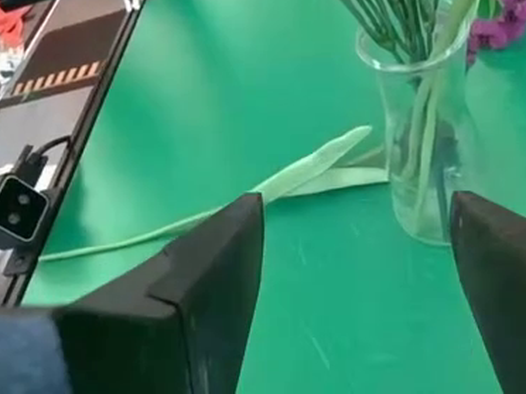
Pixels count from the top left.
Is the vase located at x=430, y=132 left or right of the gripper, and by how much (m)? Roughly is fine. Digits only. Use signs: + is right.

+0.04

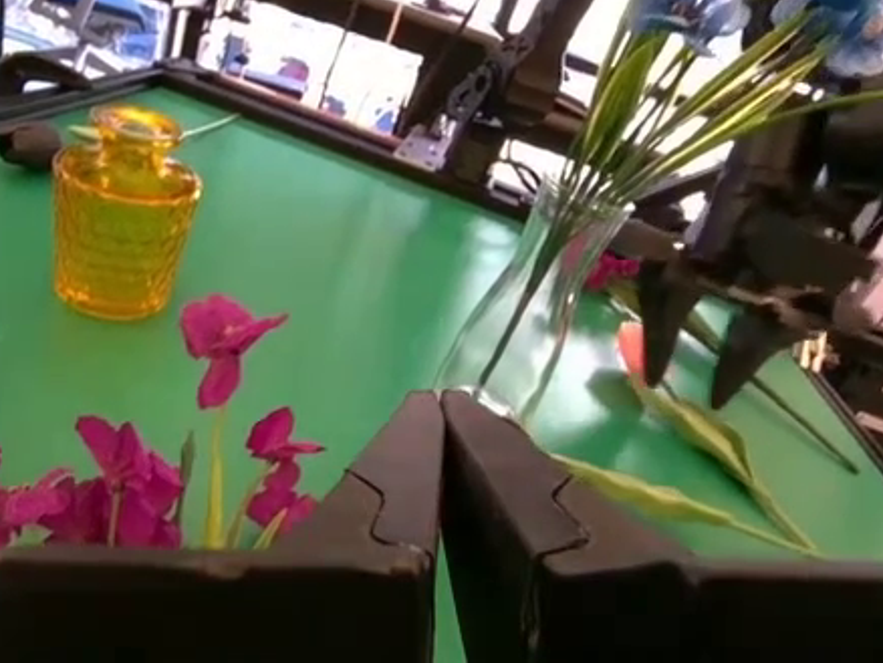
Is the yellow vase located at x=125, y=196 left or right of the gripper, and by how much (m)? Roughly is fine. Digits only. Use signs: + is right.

-0.13

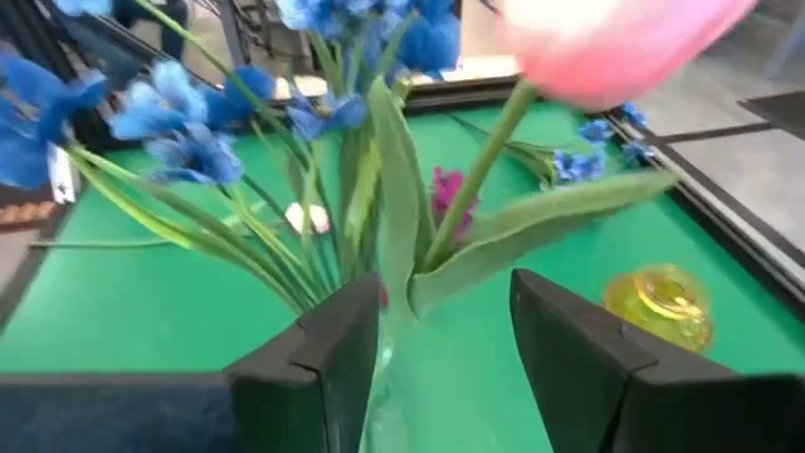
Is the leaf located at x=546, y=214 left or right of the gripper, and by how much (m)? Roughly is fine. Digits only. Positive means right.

+0.03

